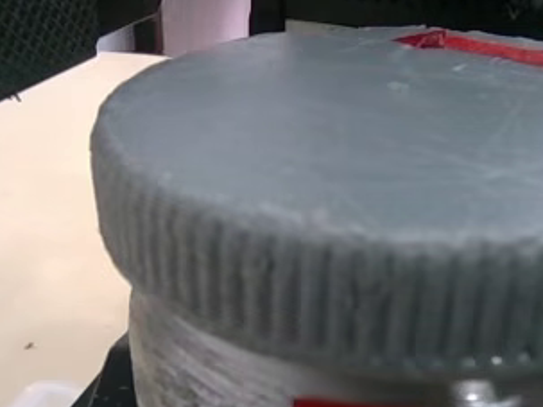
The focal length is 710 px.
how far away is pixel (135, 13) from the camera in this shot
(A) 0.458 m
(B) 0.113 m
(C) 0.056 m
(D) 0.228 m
B

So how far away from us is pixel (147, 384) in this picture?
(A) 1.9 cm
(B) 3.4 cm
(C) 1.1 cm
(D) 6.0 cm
D

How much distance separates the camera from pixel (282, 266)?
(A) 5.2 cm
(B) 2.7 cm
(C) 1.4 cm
A

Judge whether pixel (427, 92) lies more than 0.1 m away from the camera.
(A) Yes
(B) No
B

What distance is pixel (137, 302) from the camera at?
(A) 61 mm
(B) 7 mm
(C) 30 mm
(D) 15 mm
A

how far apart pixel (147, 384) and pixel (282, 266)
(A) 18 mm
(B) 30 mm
A

